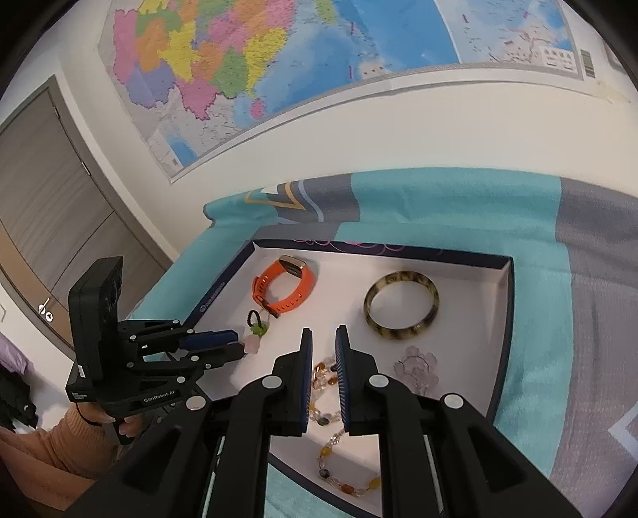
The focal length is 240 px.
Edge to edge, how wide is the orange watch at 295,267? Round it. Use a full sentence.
To fit around the orange watch at 295,267, the fingers should spread 6 cm.
